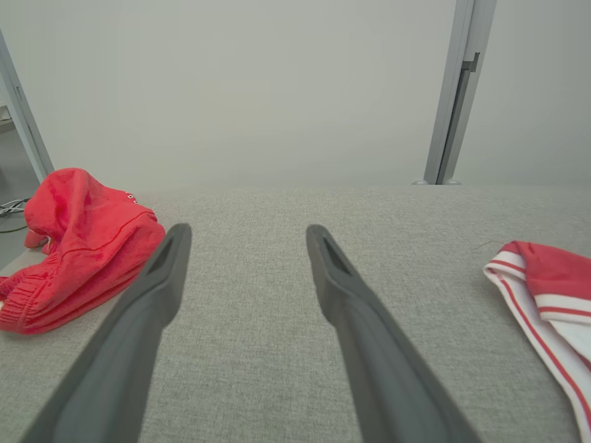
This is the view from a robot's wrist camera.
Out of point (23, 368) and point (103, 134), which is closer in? Point (23, 368).
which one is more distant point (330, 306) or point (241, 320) Point (241, 320).
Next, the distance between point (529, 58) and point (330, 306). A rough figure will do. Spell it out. Seventy-four centimetres.
